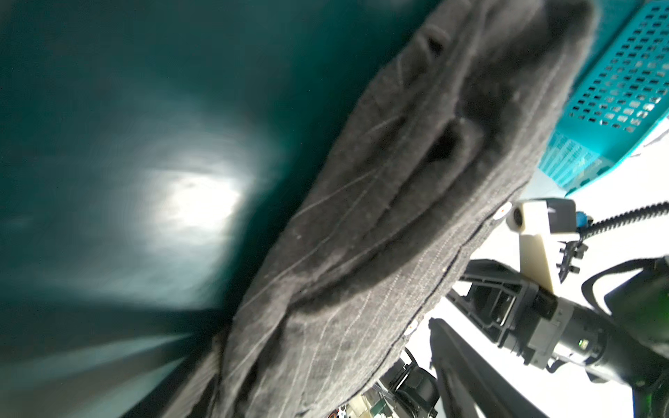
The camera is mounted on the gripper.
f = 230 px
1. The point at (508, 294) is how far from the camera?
9.4 inches.
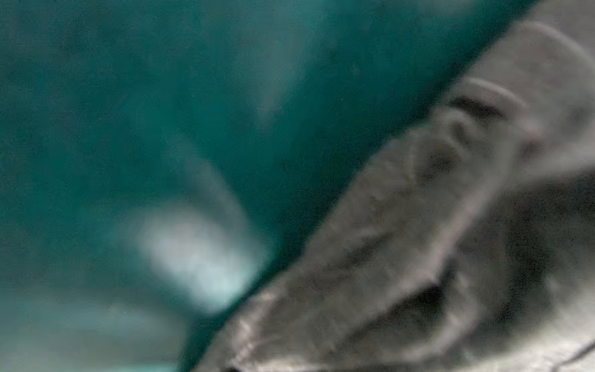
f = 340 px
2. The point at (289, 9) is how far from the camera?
1.8 inches.
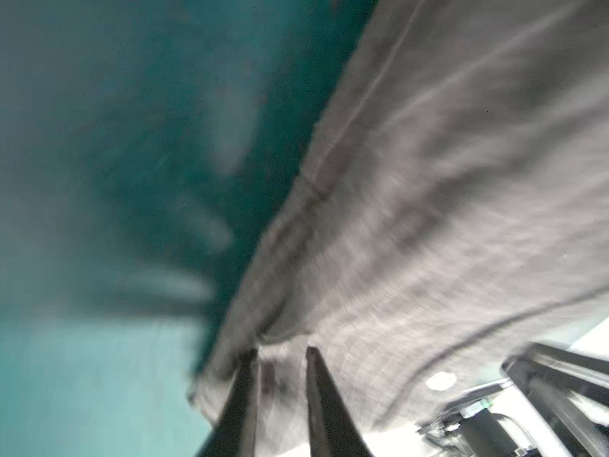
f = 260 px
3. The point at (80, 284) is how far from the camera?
2.6 inches.
